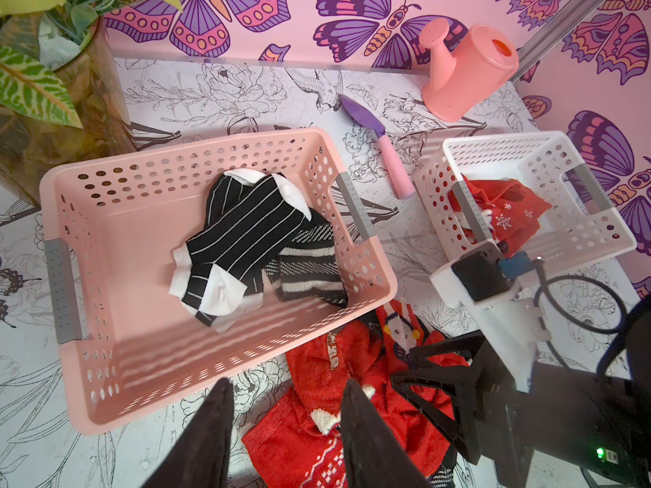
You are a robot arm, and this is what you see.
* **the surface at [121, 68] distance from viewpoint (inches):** 14
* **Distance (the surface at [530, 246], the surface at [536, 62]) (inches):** 18
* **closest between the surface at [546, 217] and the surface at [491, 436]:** surface at [491, 436]
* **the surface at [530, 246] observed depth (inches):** 21
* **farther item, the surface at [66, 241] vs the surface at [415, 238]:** surface at [415, 238]
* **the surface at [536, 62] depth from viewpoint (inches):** 28
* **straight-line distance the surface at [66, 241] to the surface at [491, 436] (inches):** 14
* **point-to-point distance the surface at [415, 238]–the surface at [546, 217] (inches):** 12
